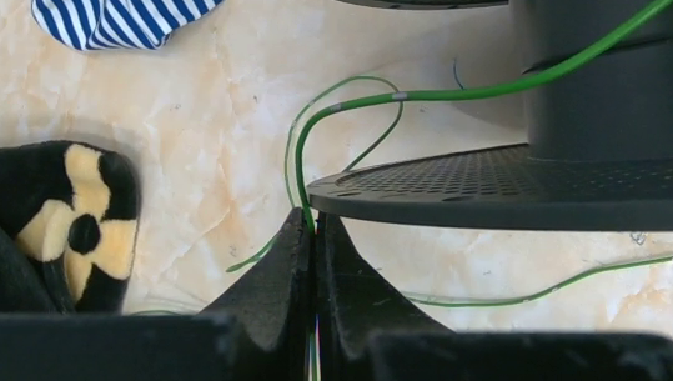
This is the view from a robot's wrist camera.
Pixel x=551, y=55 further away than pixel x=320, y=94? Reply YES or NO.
NO.

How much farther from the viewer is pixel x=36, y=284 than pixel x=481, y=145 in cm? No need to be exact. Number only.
8

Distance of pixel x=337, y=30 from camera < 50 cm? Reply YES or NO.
YES.

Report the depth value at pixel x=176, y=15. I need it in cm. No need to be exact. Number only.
28

